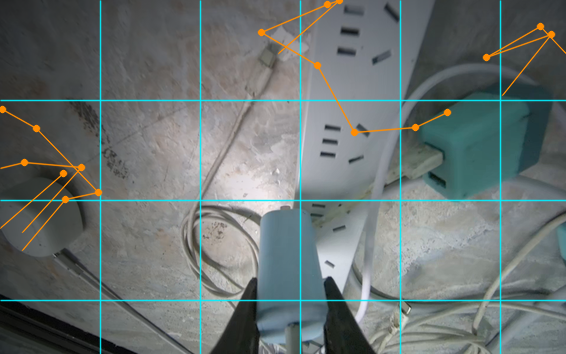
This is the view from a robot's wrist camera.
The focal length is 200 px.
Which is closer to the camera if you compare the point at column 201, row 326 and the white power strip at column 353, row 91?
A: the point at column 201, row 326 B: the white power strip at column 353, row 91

B

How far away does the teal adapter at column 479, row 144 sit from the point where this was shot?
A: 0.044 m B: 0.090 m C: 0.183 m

B

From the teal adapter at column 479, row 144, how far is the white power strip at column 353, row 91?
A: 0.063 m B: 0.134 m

A

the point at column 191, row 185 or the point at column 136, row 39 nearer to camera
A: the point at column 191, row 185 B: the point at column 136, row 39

B

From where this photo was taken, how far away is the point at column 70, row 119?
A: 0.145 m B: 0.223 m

A

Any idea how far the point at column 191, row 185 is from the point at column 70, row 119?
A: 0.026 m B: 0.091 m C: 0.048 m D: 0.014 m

B

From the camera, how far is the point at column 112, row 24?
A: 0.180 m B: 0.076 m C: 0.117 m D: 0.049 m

C

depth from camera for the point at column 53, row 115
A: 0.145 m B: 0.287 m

A

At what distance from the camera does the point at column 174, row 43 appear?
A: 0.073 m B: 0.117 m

B

